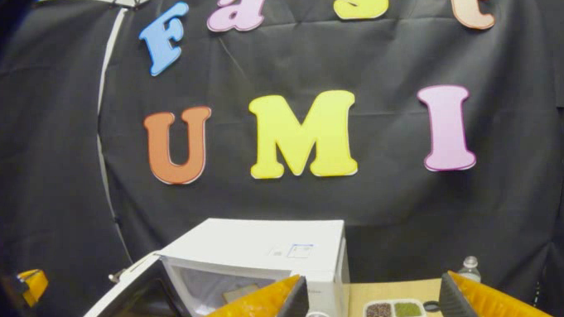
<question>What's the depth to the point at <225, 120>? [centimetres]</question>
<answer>91.3 centimetres</answer>
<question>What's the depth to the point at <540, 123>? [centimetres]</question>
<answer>56.5 centimetres</answer>
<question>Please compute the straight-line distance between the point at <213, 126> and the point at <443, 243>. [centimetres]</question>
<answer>92.2 centimetres</answer>
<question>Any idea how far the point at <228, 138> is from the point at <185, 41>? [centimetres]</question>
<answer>52.5 centimetres</answer>
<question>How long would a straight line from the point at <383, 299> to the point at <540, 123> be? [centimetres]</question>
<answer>84.0 centimetres</answer>
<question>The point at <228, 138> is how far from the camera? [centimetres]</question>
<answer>91.6 centimetres</answer>
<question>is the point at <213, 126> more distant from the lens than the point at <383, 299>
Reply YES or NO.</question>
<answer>YES</answer>
